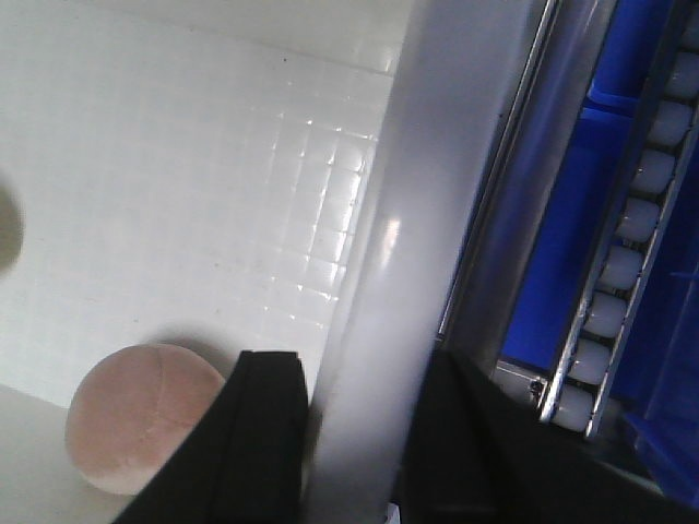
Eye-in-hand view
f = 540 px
If you stretched a string from the spot at pixel x=18, y=30 straight to the spot at pixel x=109, y=202, how long would it be? Report lengths in inches. A rough figure will do. Answer in JSON.
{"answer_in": 5}

If you stretched a string from the spot at pixel x=439, y=306 straight to the spot at pixel x=35, y=306, how long would it be? Report lengths in inches. A rough figure will do. Answer in JSON.
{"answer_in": 13}

If you stretched a string from the spot at pixel x=437, y=496 straight to the spot at pixel x=237, y=262, how long would it be? Report lengths in inches. A rough figure will do. Answer in JSON.
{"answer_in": 10}

So how far away from us is the spot at pixel x=35, y=306 in this picture? Report lengths in inches. A rough figure will do. Answer in JSON.
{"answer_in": 14}

Find the depth of the spot at pixel x=109, y=202. Report lengths in inches. A rough figure will do. Answer in JSON.
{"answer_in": 13}

Could you estimate how far the spot at pixel x=437, y=496 is from the camera? Report lengths in inches. A rough figure will do. Answer in JSON.
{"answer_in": 3}

Which of the spot at pixel x=439, y=306 and the spot at pixel x=155, y=301 is at the greater distance from the camera? Answer in JSON.
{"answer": "spot at pixel x=155, y=301"}

Less than 5.5 inches between the lens and the spot at pixel x=18, y=30? Answer in JSON.
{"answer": false}

